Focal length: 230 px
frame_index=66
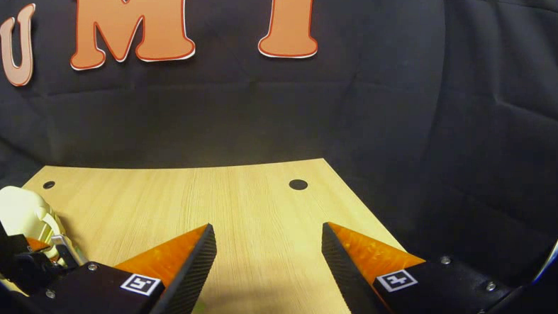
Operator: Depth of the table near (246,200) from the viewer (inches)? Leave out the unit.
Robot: 23.0
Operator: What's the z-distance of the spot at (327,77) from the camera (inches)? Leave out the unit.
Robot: 23.6
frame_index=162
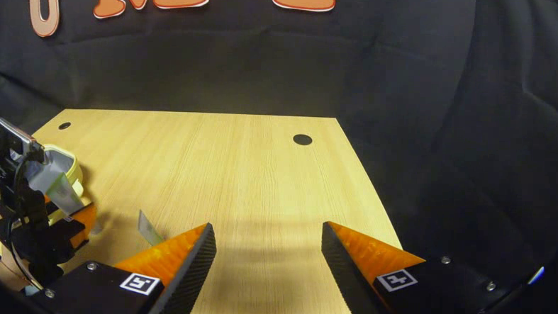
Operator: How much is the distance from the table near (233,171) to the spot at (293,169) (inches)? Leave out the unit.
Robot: 5.5
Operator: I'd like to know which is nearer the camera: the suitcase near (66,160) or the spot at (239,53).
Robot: suitcase near (66,160)
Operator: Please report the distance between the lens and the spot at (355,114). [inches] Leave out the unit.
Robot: 29.1
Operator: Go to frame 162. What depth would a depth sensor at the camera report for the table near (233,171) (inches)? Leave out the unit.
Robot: 20.4
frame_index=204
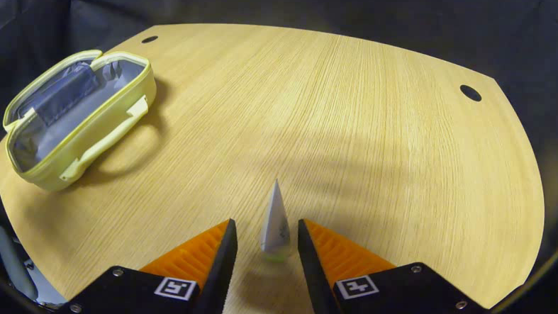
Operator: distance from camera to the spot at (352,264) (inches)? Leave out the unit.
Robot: 3.9
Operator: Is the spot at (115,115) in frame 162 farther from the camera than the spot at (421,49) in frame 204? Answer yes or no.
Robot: yes
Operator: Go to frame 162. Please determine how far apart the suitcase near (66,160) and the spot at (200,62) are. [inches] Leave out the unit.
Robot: 18.7
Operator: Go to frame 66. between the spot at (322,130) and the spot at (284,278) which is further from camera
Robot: spot at (322,130)
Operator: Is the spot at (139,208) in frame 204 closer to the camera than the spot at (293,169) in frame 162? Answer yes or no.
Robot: yes
